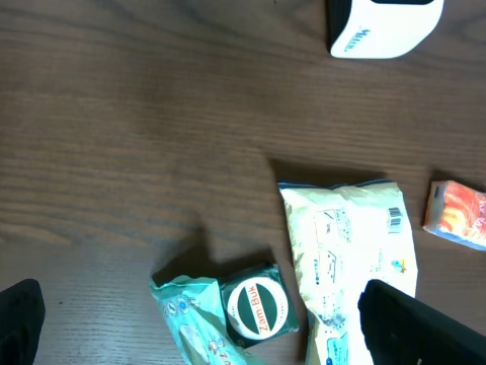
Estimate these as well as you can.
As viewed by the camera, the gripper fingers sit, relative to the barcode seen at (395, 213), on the left.
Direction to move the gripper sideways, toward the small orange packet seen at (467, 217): right.
